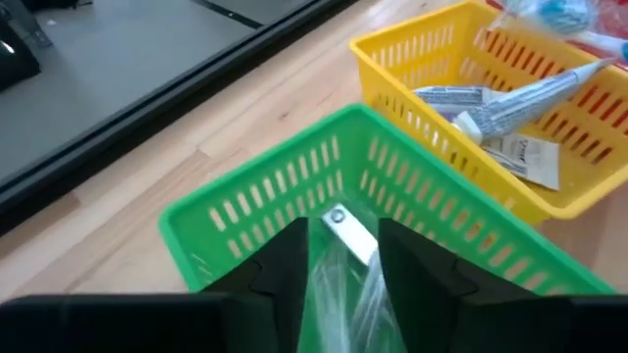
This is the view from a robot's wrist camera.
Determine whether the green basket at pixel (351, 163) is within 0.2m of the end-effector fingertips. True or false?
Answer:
True
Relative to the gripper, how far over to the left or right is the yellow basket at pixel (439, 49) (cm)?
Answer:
Roughly 8.1cm to the right.
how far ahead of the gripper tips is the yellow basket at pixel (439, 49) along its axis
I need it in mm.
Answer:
Looks like 160mm.
